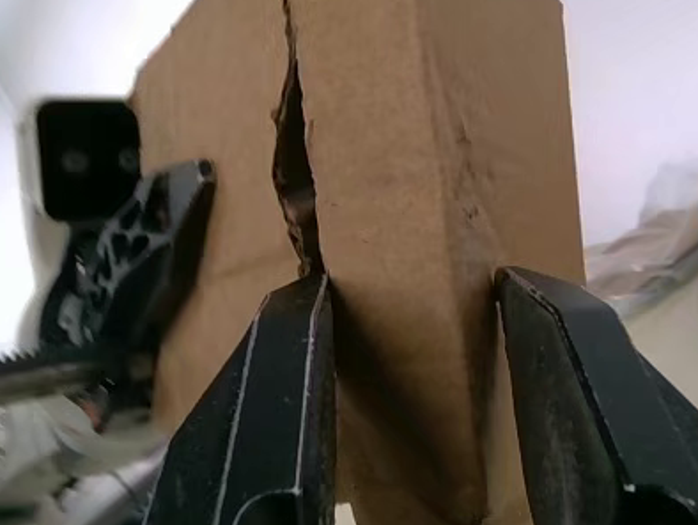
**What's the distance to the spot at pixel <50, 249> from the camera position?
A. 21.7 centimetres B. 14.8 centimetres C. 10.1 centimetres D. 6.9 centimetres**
A

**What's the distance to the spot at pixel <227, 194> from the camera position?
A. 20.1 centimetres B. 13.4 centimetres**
B

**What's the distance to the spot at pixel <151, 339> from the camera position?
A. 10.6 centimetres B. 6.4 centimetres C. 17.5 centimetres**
C

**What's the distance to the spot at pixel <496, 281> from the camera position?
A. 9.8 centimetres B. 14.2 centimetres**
A

